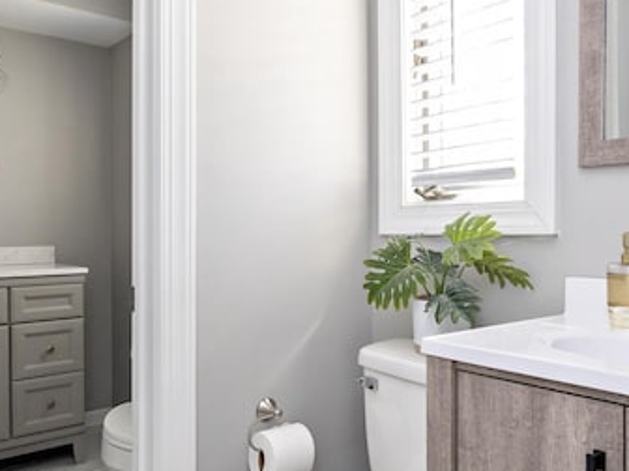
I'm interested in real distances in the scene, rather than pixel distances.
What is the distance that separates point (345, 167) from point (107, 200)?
2233mm

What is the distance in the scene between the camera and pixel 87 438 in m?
3.19

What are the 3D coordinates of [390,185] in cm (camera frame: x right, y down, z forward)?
(22, -14, 172)

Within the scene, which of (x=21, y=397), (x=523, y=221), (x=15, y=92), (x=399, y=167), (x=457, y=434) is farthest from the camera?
(x=15, y=92)

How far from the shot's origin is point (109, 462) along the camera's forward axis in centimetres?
195

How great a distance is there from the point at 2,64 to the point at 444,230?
8.97ft

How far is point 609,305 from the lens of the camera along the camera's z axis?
1142 mm

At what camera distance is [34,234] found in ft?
10.9

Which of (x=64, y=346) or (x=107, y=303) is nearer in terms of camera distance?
(x=64, y=346)

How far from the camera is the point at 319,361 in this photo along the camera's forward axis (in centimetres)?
165

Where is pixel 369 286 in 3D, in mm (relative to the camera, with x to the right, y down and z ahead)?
(131, 120, 1384)

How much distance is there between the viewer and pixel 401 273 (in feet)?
4.47

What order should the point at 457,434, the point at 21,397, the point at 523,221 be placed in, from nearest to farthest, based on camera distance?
the point at 457,434 → the point at 523,221 → the point at 21,397

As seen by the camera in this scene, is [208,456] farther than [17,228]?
No

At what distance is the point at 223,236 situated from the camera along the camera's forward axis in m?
1.49

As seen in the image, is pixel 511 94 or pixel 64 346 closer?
pixel 511 94

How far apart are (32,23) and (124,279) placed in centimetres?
139

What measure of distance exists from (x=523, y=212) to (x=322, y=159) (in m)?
0.58

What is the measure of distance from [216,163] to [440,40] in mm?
688

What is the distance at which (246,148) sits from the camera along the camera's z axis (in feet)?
5.02

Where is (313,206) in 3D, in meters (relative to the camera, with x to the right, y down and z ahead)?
(0.00, -0.08, 1.66)

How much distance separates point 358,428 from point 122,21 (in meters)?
2.43

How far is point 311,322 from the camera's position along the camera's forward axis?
1.64 meters
